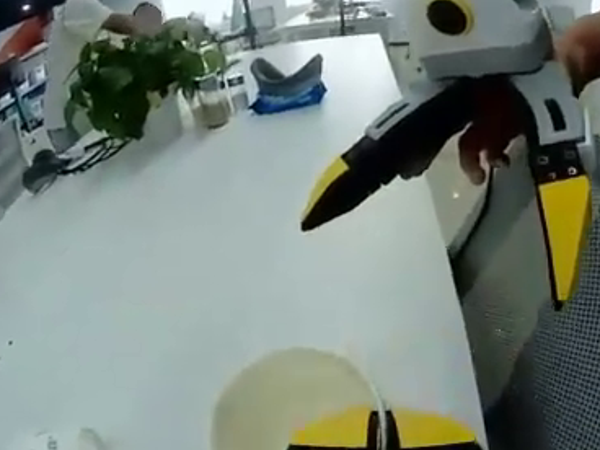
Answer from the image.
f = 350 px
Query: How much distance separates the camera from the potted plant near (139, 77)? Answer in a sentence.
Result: It's roughly 62.6 cm from the lens.
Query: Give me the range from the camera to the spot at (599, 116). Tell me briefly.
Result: Around 187.2 cm.
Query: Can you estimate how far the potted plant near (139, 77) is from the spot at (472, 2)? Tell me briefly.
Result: Somewhere around 68.3 cm.
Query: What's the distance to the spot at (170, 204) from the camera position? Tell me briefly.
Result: Depth: 53.5 cm.
